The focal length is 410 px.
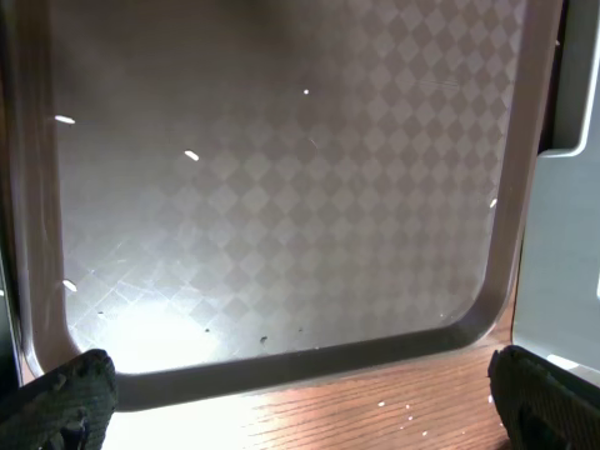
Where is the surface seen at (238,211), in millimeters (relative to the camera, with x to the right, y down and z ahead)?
(-32, -7, 213)

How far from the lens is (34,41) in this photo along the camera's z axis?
161mm

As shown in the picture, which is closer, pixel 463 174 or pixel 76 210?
pixel 76 210

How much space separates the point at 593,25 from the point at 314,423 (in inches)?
12.91

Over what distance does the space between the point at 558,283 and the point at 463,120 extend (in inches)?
5.62

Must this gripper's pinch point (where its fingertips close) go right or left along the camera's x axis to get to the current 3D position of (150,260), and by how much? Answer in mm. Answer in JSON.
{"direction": "left", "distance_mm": 73}

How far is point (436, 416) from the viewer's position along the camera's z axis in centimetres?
31.5

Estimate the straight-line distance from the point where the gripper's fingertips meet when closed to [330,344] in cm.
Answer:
16.6

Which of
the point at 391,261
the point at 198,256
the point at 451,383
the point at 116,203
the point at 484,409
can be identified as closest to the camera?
the point at 116,203

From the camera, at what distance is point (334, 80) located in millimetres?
220

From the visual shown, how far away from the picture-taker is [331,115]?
0.22 meters

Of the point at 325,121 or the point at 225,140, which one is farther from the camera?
the point at 325,121

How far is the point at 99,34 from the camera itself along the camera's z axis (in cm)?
17.1

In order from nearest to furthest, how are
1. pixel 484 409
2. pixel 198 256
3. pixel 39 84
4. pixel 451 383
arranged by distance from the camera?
pixel 39 84
pixel 198 256
pixel 451 383
pixel 484 409

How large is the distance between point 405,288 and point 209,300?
0.428 ft

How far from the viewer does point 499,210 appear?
0.951 feet

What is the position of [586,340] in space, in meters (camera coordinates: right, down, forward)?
(0.199, 0.080, 0.279)

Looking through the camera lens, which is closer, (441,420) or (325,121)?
(325,121)

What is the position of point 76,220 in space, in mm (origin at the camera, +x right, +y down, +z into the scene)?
(-101, -2, 182)

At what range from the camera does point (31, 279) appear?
0.564 ft

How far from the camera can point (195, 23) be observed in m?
0.19

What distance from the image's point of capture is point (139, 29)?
0.581ft

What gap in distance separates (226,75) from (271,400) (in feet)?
0.62

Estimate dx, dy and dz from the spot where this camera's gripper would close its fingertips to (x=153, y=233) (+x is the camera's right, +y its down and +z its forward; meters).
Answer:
(-0.071, -0.030, 0.102)

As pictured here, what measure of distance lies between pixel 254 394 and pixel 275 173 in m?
0.12

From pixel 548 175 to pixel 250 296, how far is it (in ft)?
0.77

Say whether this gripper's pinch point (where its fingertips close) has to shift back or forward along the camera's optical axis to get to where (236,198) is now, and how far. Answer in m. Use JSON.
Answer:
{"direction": "forward", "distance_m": 0.116}
